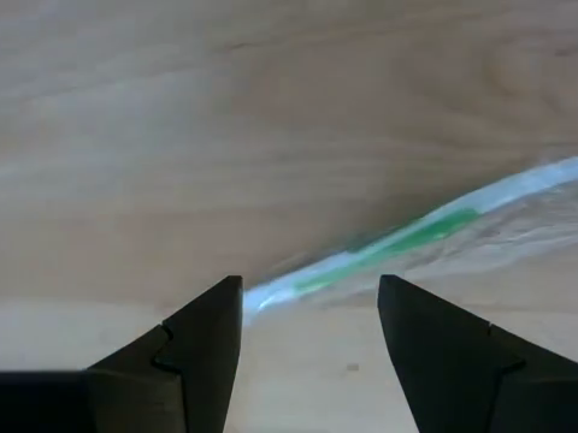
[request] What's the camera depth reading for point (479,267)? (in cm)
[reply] Approx. 12.7 cm
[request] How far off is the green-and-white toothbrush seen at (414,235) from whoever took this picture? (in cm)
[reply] Approx. 12.2 cm
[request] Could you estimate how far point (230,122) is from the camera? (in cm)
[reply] Approx. 11.5 cm
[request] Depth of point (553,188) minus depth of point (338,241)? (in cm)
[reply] Approx. -2.3 cm
